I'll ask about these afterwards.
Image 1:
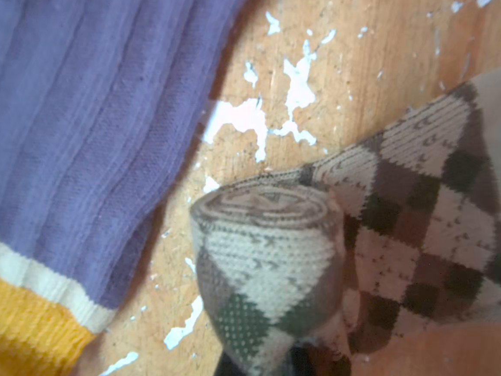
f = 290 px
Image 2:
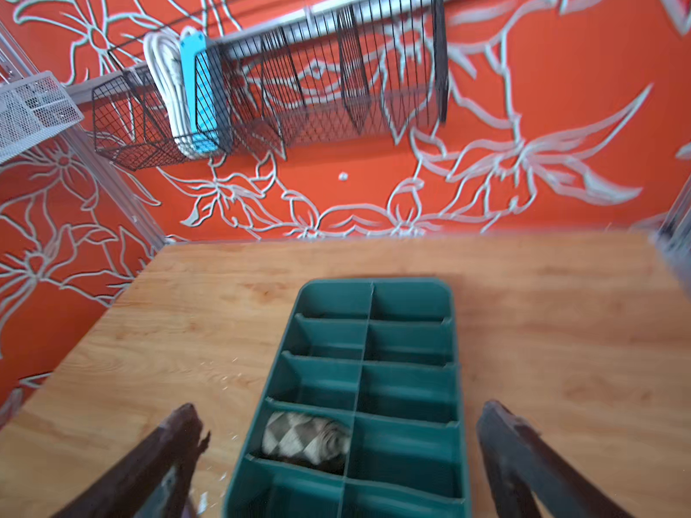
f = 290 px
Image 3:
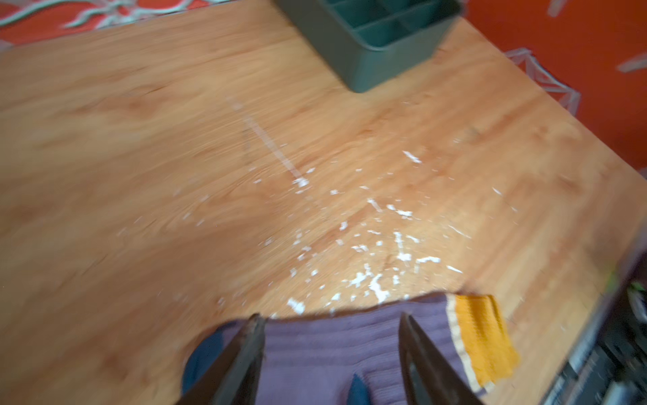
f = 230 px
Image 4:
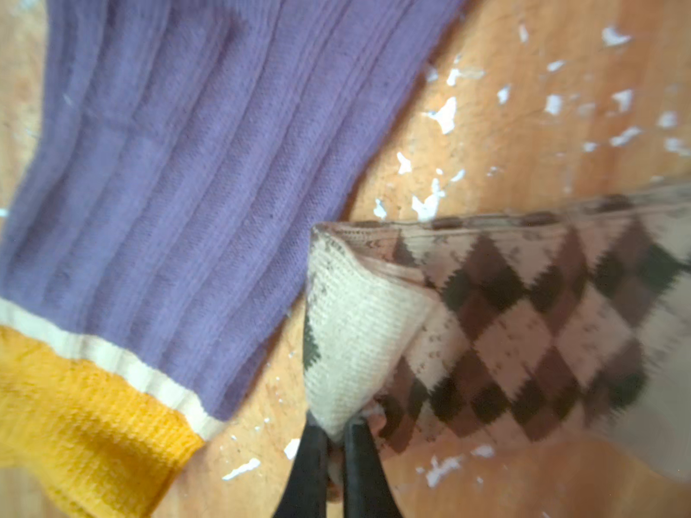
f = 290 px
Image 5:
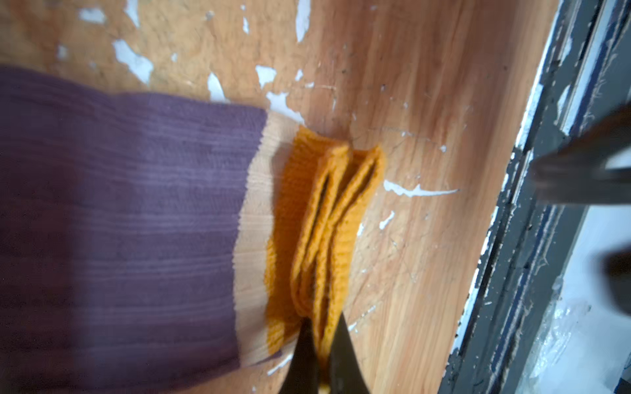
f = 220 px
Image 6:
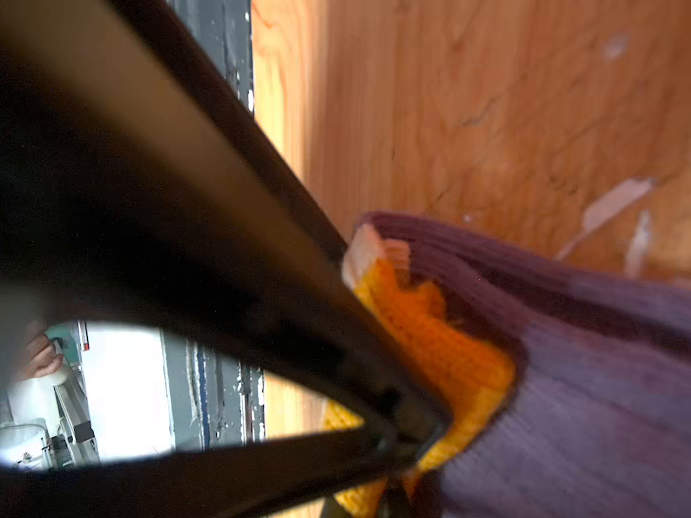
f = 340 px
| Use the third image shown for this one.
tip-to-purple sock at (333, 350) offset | right: 0.6 cm / down: 14.2 cm / forward: 7.6 cm |
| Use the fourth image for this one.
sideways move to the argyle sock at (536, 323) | right: 7.3 cm |
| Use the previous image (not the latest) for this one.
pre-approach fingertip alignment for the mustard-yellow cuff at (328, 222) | right: 0.4 cm / up: 4.4 cm |
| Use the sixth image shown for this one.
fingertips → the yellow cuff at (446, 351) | 5.1 cm |
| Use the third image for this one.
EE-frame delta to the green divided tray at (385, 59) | right: 8.8 cm / up: 10.5 cm / forward: 31.8 cm |
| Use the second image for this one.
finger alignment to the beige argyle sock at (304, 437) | left: 4.2 cm / down: 24.5 cm |
